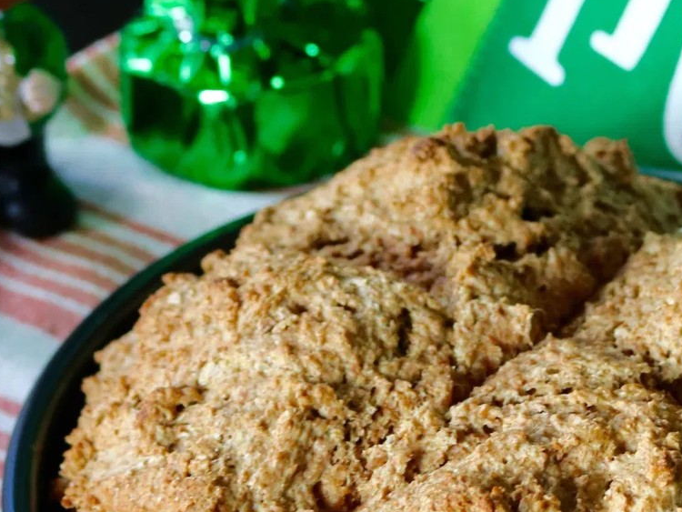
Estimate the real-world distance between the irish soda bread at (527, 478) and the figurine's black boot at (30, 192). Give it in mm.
Straight-line distance, the irish soda bread at (527, 478) to the figurine's black boot at (30, 192): 257 mm.
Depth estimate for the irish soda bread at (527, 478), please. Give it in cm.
The irish soda bread at (527, 478) is at a depth of 41.4 cm.
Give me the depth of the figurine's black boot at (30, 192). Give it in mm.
The figurine's black boot at (30, 192) sits 607 mm from the camera.
